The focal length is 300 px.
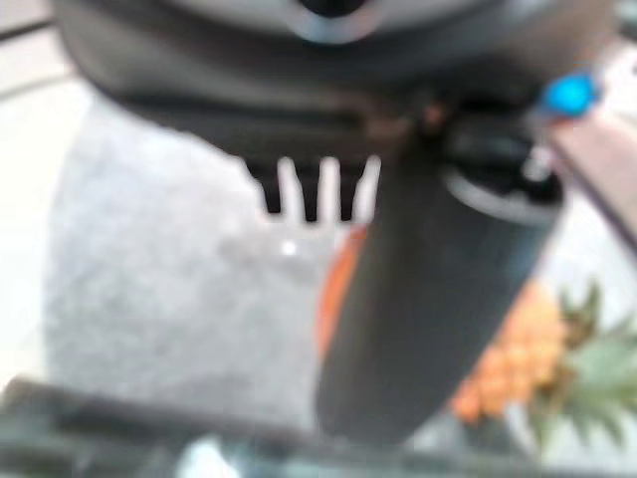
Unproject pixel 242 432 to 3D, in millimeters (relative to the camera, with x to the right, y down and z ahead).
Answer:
(-35, 71, 117)

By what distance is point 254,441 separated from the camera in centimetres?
11.6

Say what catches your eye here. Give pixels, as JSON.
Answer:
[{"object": "pineapple", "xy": [518, 359]}]

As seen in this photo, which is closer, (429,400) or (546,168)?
(546,168)

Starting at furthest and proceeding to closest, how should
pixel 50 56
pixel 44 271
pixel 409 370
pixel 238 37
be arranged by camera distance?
pixel 50 56 → pixel 44 271 → pixel 409 370 → pixel 238 37

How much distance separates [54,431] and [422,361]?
0.12 meters

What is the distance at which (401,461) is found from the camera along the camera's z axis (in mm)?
130

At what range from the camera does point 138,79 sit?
44mm

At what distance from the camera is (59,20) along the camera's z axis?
4.0cm

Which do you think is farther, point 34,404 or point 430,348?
point 34,404

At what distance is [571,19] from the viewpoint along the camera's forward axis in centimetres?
3.9

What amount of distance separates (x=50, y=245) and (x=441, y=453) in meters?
0.55

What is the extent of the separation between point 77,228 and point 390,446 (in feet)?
1.83

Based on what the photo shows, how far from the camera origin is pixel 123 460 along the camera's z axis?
0.10 metres

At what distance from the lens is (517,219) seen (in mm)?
39

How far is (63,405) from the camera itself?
0.11 meters

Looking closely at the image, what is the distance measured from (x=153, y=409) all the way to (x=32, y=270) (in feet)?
1.46

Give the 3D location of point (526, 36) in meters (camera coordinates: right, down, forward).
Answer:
(0.024, -0.027, 0.038)
